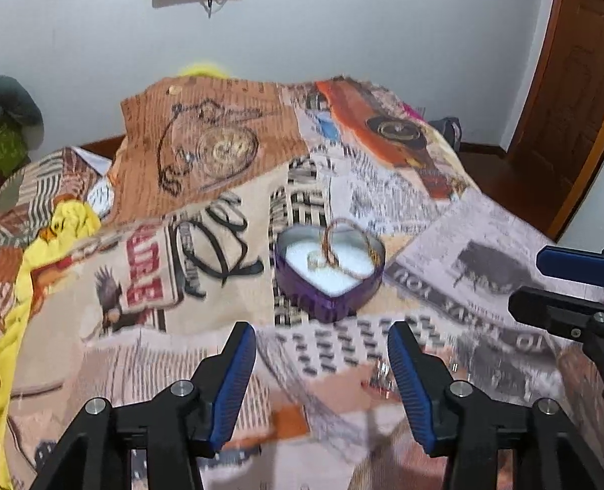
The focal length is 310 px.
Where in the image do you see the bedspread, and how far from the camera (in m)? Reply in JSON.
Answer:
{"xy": [463, 249], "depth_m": 0.324}

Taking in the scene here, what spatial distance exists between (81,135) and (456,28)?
6.853 feet

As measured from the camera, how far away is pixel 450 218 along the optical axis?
37.3 cm

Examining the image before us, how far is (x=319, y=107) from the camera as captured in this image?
77.4cm

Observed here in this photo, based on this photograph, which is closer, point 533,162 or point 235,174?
point 235,174

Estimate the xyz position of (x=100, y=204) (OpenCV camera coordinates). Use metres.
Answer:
(-0.435, -0.089, 0.557)

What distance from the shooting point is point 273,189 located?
1.342ft

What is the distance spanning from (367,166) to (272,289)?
328mm

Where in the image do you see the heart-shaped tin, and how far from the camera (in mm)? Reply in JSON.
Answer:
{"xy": [330, 274], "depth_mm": 262}

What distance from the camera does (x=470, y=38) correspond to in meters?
1.309

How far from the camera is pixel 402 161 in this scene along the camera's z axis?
65.2 centimetres

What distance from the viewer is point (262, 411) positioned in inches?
7.46

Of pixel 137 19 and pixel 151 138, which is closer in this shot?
pixel 151 138

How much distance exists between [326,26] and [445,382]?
1556 mm

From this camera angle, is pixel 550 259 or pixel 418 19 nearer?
pixel 550 259

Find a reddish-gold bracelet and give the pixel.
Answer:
[347,249]

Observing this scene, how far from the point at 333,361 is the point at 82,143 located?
1665 millimetres

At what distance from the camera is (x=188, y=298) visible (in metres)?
0.282

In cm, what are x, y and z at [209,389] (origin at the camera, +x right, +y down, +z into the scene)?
(-2.7, 4.1, 7.8)

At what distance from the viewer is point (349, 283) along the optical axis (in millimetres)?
256
